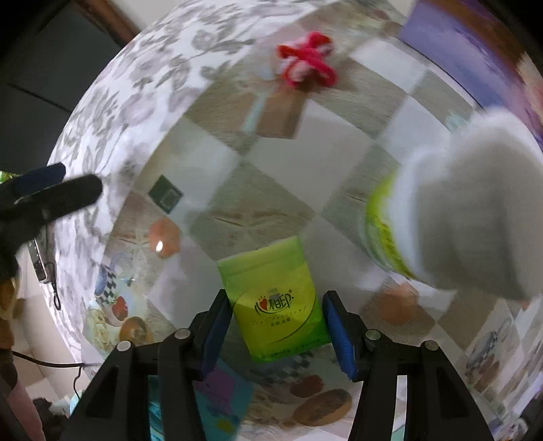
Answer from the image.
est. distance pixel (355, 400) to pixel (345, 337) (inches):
3.4
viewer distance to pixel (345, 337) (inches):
2.9
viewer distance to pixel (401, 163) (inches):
4.1
